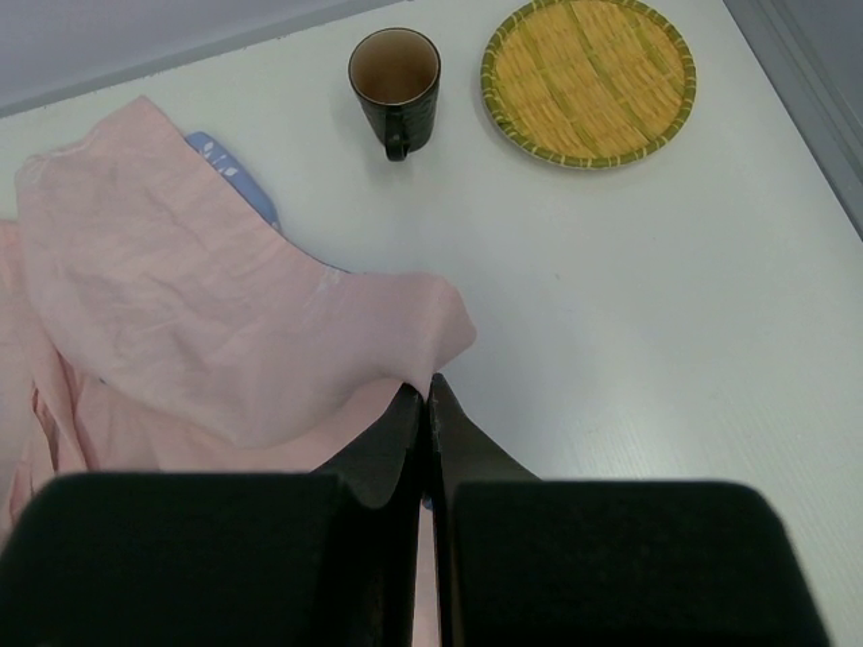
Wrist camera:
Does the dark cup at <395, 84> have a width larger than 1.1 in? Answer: yes
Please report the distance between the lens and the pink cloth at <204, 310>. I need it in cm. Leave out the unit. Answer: 41.5
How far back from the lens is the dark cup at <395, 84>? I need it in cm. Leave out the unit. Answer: 43.0
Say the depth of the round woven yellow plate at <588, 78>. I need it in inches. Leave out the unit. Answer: 17.9
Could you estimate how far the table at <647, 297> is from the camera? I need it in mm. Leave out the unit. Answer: 407
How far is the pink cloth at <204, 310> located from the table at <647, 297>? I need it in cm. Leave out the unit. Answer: 34.7
